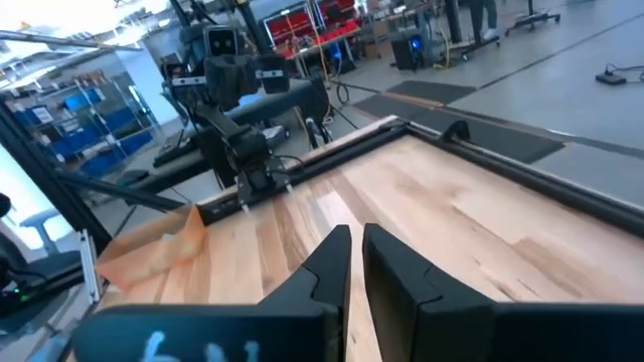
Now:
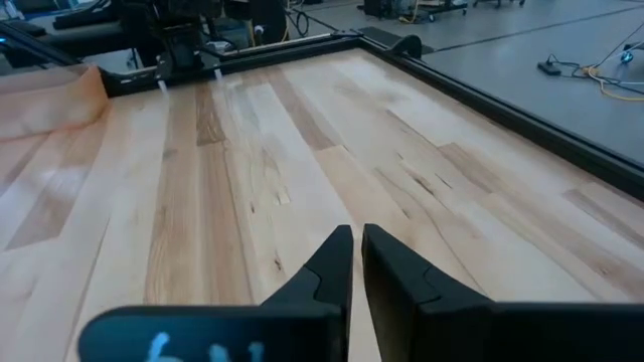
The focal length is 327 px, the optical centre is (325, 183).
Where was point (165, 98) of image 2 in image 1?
[250, 219]
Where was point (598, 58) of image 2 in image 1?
out of view
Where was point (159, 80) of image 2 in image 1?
[243, 205]
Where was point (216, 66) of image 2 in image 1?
[287, 182]
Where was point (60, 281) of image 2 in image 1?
out of view
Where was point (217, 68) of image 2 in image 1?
[288, 184]
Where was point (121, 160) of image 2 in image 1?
[229, 293]
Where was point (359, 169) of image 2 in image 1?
hidden
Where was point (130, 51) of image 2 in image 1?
[211, 172]
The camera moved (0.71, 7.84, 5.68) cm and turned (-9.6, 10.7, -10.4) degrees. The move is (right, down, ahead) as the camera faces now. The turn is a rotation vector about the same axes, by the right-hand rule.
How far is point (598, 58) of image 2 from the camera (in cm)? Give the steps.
In image 1: out of view, so can't triangulate
Depth by eye ≈ 287.6 cm
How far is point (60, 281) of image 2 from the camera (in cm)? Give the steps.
In image 1: out of view, so can't triangulate
Depth by eye ≈ 26.3 cm
